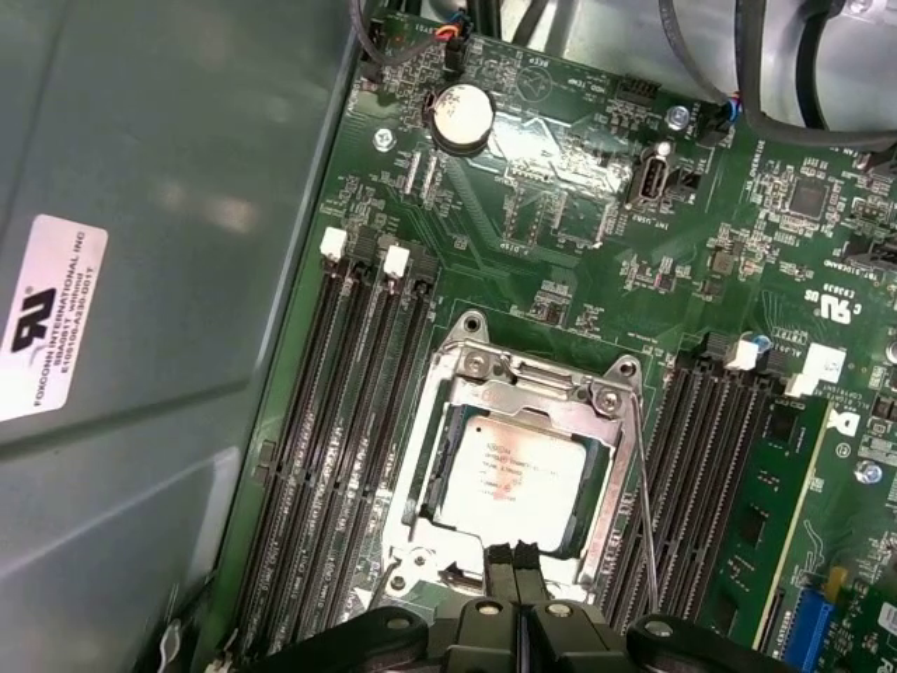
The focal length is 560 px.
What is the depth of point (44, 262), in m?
0.077
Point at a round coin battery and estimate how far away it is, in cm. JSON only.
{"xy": [460, 117], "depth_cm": 18.3}
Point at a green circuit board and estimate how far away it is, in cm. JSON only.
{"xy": [561, 225], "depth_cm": 19.1}
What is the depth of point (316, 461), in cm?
19.1
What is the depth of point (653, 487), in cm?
19.1
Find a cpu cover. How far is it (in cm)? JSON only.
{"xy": [607, 470], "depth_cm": 18.9}
